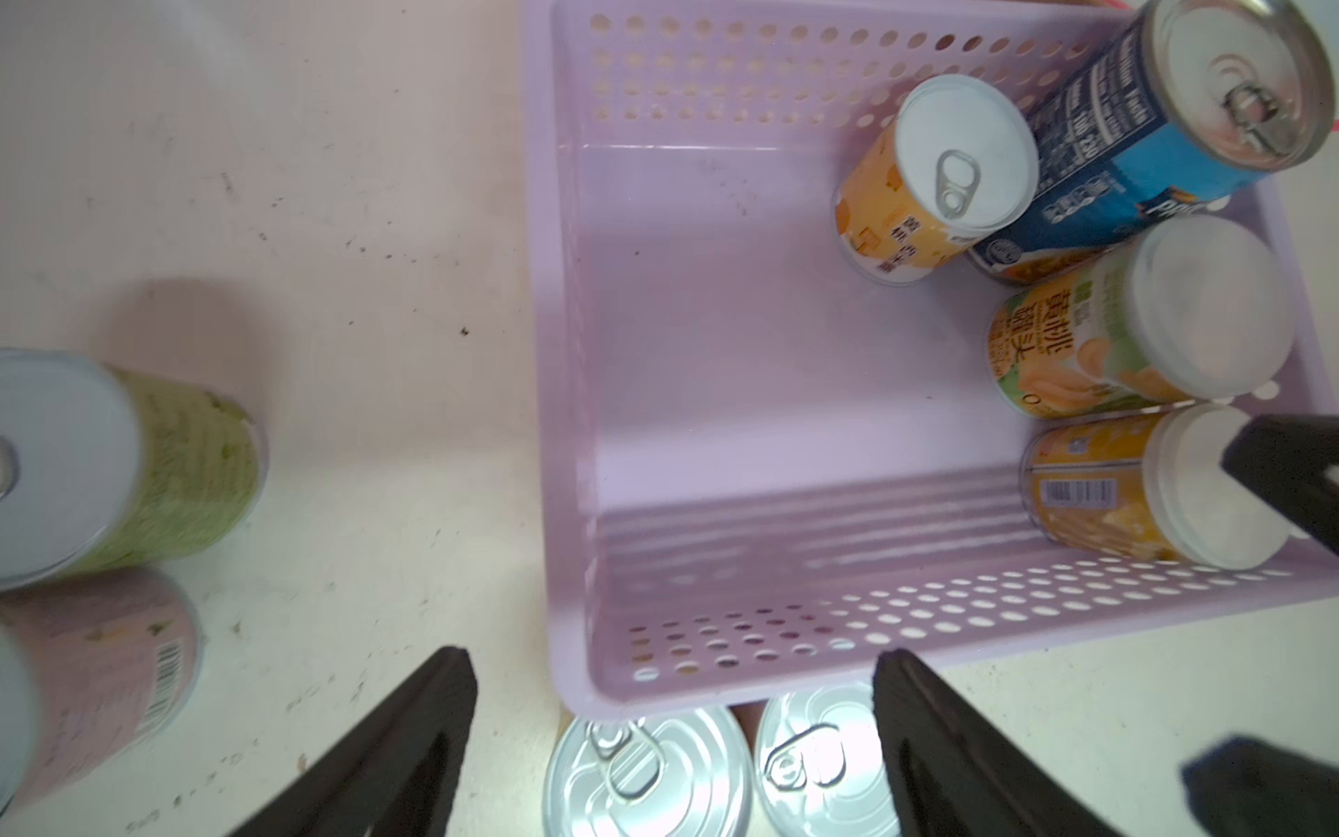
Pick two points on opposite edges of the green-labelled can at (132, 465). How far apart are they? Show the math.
True size ~ 6.6 cm
Edge pixels: (132, 372), (132, 563)
Size in the image = 563 - 372 = 191 px
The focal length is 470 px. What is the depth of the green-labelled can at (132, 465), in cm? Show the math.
Distance = focal length * true size / size in the image = 470 * 6.6 / 191 = 16.2 cm
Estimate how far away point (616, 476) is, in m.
0.238
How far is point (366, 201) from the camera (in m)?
0.242
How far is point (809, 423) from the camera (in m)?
0.257
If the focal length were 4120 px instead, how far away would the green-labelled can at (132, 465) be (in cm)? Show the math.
Distance = focal length * true size / size in the image = 4120 * 6.6 / 191 = 142.4 cm
